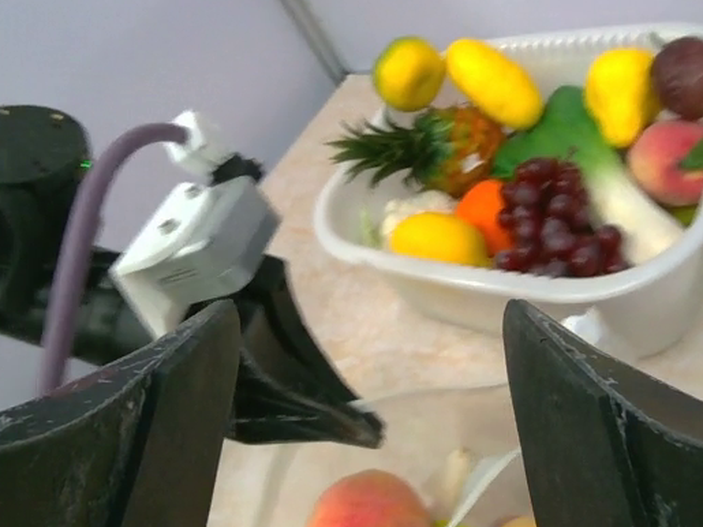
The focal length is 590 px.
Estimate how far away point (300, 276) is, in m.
0.741
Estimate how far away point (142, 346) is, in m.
0.265
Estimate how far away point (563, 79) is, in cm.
58.2
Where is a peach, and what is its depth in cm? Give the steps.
Position in the image: (367, 519)
Endpoints: (314, 511), (426, 511)
Size in pixels = 426 − 314 = 112 px
Physical size ≈ 6.0 cm
Distance from the camera = focal length × physical size ÷ size in pixels = 590 × 6.0 ÷ 112 = 31.6 cm
